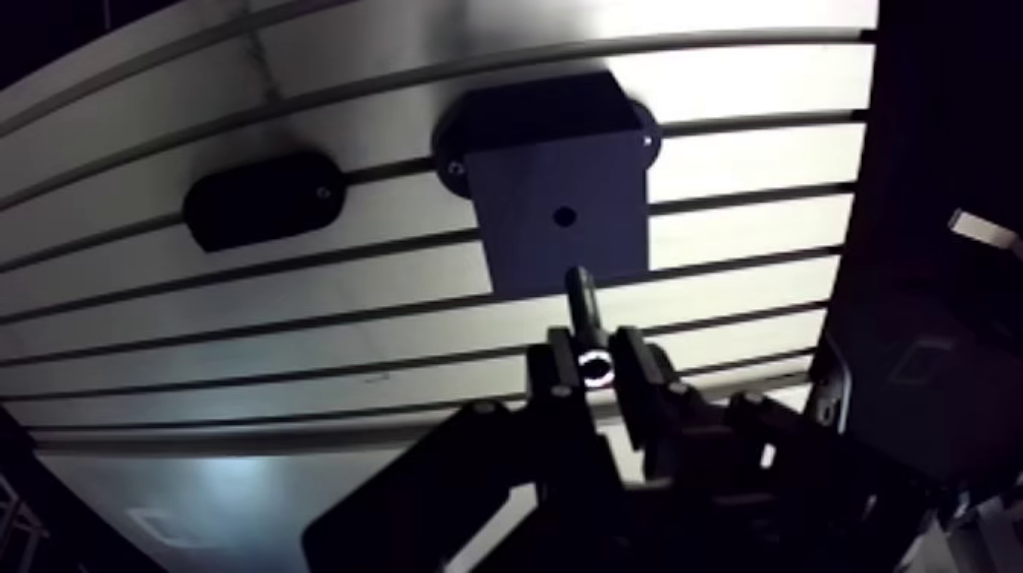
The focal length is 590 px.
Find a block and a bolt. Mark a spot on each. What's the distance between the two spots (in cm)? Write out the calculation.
Block: pixel (535, 165), depth ≈ 23.2 cm
Bolt: pixel (582, 300), depth ≈ 19.2 cm
Gap across the image ≈ 5.5 cm
Depth gap = 23.2 - 19.2 = 4.0 cm
Straight-line distance = √(gap across the image² + depth gap²) = √(5.5² + 4.0²) = 6.8 cm
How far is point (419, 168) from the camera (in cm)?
31.6
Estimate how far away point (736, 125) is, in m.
0.295
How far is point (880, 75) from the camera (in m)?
1.171
